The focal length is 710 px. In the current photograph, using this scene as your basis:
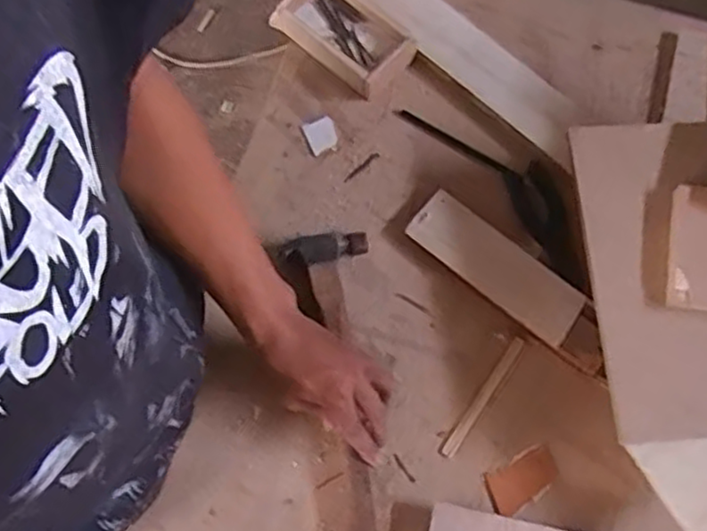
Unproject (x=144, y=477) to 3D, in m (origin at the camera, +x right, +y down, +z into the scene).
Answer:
(-0.174, 0.177, 0.593)

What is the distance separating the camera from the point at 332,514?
66.4 centimetres

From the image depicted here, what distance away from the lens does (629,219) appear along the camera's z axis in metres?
0.66

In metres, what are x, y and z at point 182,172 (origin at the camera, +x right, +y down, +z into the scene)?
(-0.128, -0.069, 0.536)

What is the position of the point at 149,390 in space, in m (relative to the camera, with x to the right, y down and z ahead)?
(-0.139, 0.086, 0.486)

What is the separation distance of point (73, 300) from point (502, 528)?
45.3cm

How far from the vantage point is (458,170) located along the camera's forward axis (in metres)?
0.77

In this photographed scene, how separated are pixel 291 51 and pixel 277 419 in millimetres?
417

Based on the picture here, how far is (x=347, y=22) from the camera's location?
0.81 m

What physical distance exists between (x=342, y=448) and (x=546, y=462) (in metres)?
0.20

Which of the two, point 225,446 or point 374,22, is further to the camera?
point 374,22

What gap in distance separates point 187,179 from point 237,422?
0.867 ft

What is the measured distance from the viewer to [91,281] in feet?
1.24

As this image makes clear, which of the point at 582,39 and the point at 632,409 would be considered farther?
the point at 582,39

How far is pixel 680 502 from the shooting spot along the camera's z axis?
0.60 m

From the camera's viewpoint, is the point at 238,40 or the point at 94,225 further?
the point at 238,40

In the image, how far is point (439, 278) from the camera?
731mm

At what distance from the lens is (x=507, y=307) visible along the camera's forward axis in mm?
711

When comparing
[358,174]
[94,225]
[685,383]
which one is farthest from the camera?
[358,174]

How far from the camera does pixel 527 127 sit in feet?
2.54

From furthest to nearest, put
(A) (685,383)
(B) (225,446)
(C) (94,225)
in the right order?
(B) (225,446), (A) (685,383), (C) (94,225)

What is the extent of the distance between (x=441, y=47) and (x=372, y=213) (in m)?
0.21

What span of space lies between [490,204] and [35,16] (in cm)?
54.2
